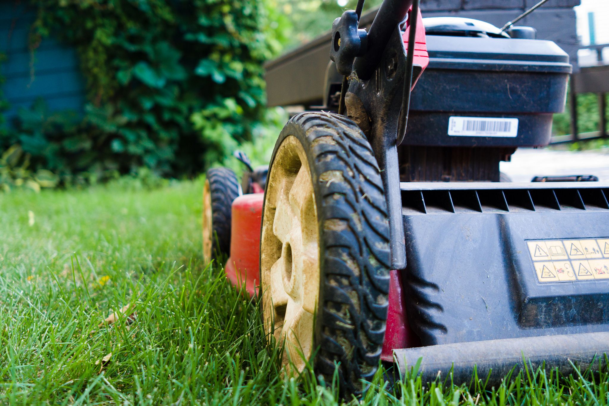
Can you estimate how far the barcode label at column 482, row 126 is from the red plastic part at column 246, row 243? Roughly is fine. About 282 millimeters.
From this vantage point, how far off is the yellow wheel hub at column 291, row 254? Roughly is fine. About 566 millimeters.
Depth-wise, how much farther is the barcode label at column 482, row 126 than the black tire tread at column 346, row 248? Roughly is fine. About 199 millimeters.
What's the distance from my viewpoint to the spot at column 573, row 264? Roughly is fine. About 560 millimeters.
